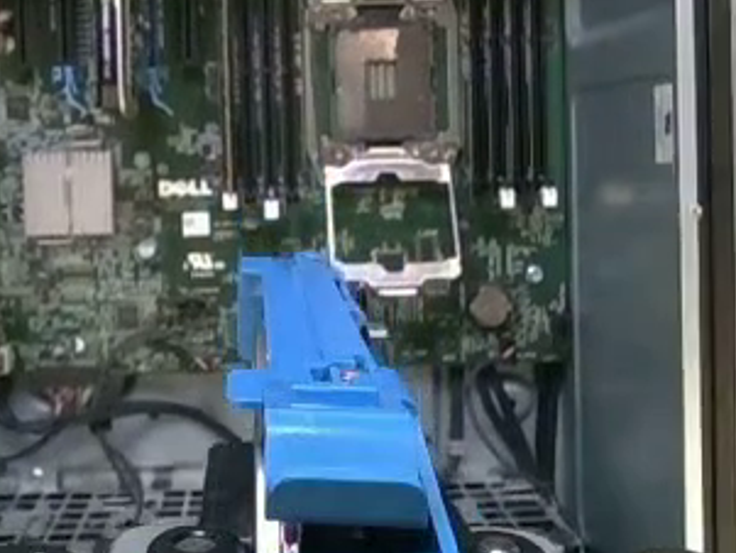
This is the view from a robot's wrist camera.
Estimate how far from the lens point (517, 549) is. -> 4.9 inches
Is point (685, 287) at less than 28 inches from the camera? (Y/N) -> Y
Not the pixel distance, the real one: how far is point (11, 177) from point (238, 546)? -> 16.0 inches
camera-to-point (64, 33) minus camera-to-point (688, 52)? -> 4.1 inches
